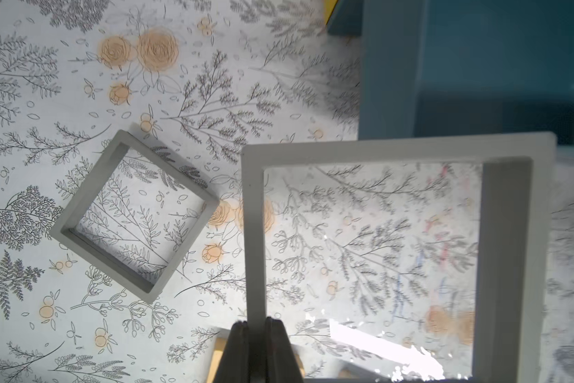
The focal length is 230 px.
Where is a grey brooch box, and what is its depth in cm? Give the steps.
Location: (67, 233)
Edge pixels: (99, 269), (171, 165)
Size in pixels = sqrt((171 - 99)**2 + (269 - 165)**2) = 126 px
Real size ~ 11.0 cm
Depth = focal length * real size / size in pixels = 230 * 11.0 / 126 = 20.1 cm
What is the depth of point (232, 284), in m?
0.23
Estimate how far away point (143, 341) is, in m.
0.23
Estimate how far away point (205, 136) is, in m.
0.23
